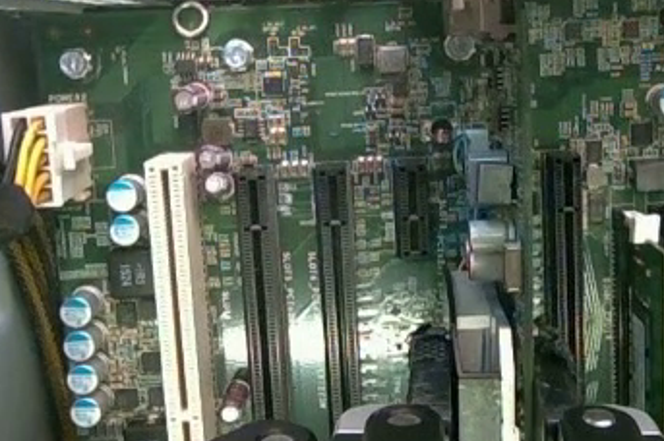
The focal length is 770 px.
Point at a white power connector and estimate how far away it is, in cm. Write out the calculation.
Pixel: (66, 120)
Edges: (42, 105), (56, 207)
Span in the image = √((56 − 42)² + (207 − 105)²) = 103 px
Real span ≈ 2.4 cm
Distance = focal length × real span / span in the image = 770 × 2.4 / 103 = 17.9 cm
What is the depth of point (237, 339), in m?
0.206
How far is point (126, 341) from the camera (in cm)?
20.4
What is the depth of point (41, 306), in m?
0.196
